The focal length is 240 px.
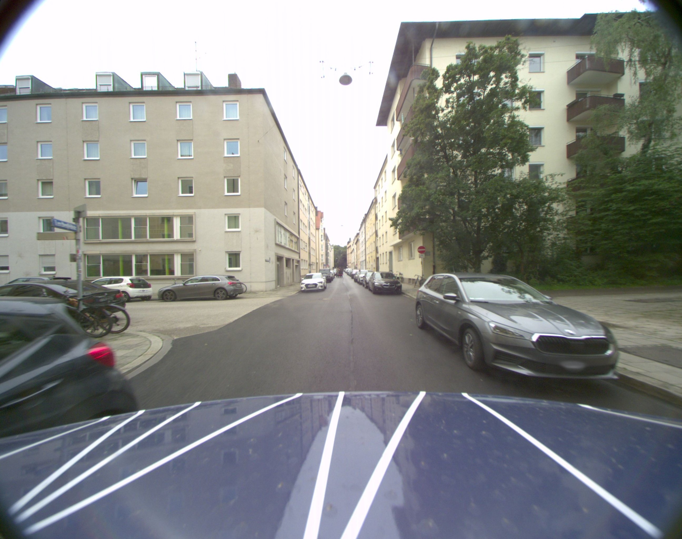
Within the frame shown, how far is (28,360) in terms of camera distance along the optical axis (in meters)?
1.41

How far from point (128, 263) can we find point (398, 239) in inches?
988

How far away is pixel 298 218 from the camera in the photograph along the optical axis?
101ft

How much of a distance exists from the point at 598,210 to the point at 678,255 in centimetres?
600

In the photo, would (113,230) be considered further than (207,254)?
Yes

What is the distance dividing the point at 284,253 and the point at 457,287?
20181mm

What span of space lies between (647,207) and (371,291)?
14998mm

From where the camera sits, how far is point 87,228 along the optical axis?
1754 cm

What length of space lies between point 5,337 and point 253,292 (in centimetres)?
1670

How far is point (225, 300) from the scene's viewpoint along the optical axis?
13.0 m

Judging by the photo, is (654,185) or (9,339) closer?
(9,339)

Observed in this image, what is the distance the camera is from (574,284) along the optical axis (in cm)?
1345

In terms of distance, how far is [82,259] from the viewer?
17542mm

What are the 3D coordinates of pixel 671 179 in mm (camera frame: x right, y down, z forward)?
(15982, -4501, 11646)

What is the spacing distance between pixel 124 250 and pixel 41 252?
608cm

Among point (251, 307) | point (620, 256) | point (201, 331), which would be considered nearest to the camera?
point (201, 331)

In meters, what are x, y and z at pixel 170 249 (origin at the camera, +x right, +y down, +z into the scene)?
(-12.56, -1.67, 17.46)

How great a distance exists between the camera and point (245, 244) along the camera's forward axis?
1742 centimetres

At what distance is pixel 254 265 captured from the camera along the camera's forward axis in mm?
17472

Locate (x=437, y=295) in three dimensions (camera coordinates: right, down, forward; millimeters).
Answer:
(2047, 496, 5135)

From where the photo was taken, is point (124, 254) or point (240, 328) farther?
point (124, 254)

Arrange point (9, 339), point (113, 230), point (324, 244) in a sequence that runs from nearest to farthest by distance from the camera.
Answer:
1. point (9, 339)
2. point (113, 230)
3. point (324, 244)

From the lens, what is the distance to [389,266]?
31.6m
